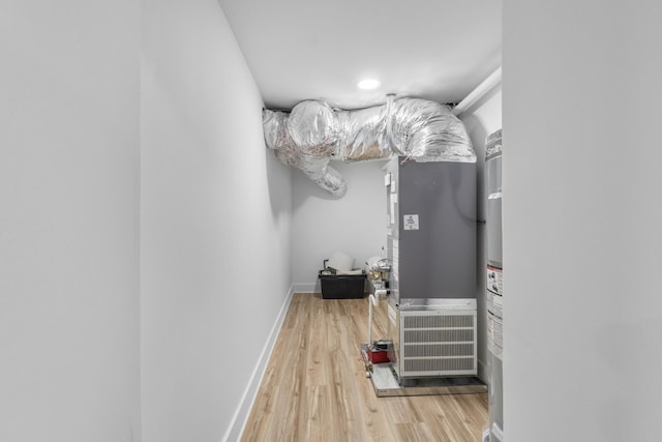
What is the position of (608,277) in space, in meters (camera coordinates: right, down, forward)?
(0.52, 0.11, 0.62)

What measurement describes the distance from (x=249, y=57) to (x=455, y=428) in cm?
280

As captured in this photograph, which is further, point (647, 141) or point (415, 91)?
point (415, 91)

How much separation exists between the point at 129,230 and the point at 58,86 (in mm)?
301

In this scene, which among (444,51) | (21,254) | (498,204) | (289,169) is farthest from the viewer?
(289,169)

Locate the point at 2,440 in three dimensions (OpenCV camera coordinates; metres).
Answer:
(-0.41, 0.28, 0.42)

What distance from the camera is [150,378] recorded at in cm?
100

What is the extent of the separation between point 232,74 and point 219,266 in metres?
1.14

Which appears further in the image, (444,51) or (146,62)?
(444,51)

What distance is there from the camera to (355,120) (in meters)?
3.20

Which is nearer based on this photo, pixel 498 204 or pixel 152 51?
pixel 152 51

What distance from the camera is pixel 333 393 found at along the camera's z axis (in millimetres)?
2486

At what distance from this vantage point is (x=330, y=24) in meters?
1.92

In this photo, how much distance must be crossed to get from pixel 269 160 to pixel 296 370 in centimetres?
202

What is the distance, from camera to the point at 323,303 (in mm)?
5016

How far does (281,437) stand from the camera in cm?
199

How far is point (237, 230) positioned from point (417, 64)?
1750 millimetres

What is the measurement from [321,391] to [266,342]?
76cm

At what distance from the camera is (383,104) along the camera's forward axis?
10.5ft

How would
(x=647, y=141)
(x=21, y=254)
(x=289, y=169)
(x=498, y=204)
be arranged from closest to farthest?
(x=21, y=254), (x=647, y=141), (x=498, y=204), (x=289, y=169)

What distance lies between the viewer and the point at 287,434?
202cm

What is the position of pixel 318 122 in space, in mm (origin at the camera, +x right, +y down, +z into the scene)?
(-119, -907, 3094)

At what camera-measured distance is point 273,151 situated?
375cm
